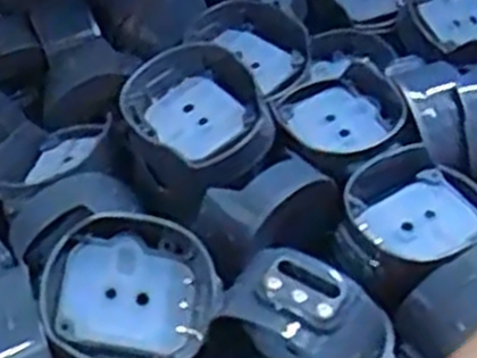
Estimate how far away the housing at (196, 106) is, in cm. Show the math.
Opposite edges: (121, 115), (271, 115)
Real span ≈ 2.9 cm
Span in pixels = 271 - 121 = 150 px
Focal length ≈ 900 px
Distance from the camera = focal length × real span / span in pixels = 900 × 2.9 / 150 = 17.4 cm
